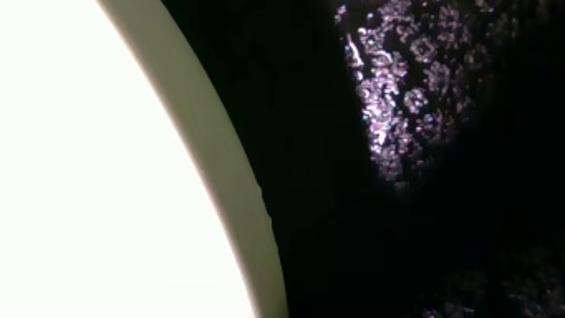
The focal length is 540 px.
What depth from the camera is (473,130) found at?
7.2 cm

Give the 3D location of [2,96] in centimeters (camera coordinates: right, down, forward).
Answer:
(-5.7, -1.3, 10.7)

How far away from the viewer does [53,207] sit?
0.378 feet

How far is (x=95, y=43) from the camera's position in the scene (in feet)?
0.291

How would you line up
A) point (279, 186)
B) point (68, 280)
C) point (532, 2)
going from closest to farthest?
point (532, 2) < point (279, 186) < point (68, 280)

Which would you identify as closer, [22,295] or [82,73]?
[82,73]

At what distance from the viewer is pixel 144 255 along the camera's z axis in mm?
109

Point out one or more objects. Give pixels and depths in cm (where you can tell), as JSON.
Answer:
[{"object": "wet tray floor", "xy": [542, 201]}, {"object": "plate", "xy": [78, 168], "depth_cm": 10.6}]

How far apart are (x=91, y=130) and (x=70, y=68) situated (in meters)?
0.012

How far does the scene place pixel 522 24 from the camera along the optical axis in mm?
64

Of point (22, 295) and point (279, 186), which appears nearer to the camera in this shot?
point (279, 186)

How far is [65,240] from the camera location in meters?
0.119

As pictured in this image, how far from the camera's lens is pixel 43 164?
0.361ft

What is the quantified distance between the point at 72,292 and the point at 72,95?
0.054 metres

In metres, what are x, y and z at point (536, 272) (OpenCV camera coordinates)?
(0.036, 0.016, 0.076)

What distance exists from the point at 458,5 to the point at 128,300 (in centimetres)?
9.1

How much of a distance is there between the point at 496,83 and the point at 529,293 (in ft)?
0.104

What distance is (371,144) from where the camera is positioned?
0.260ft
